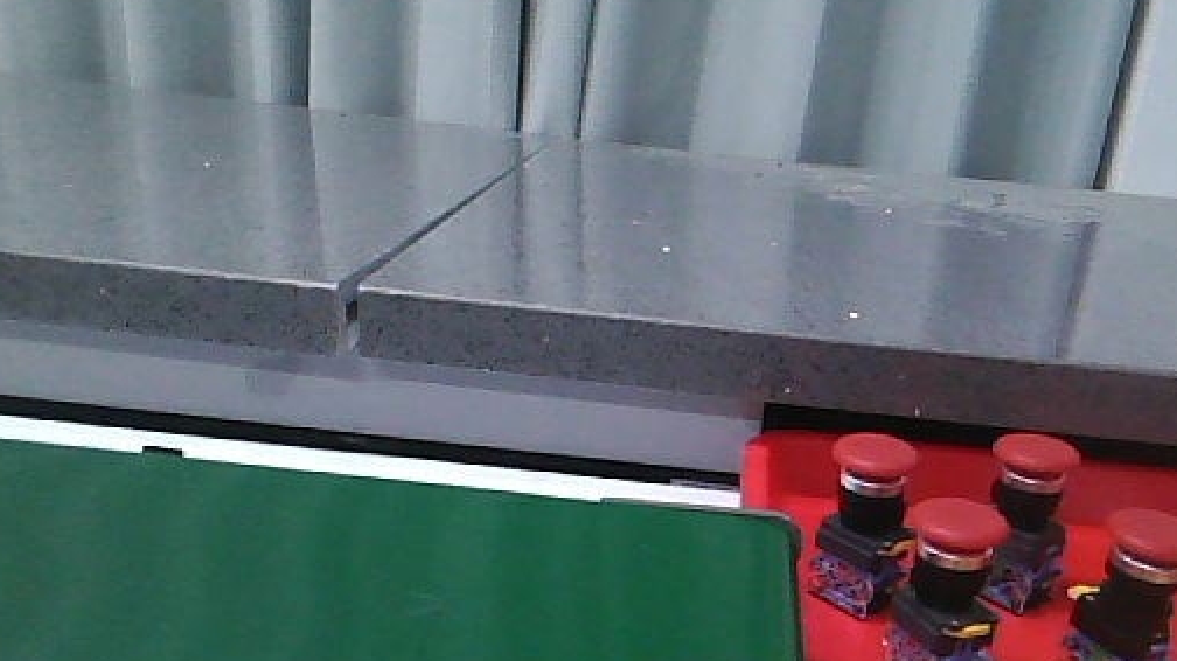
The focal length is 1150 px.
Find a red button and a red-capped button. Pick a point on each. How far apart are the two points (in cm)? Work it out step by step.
Red button: at (956, 524), depth ≈ 43.6 cm
Red-capped button: at (867, 454), depth ≈ 49.4 cm
Difference across the image ≈ 3.6 cm
Depth difference = 49.4 − 43.6 = 5.8 cm
Total distance = √(difference across the image² + depth difference²) = √(3.6² + 5.8²) = 6.8 cm
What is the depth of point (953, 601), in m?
0.443
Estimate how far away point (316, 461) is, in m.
0.626
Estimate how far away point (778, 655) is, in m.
0.361
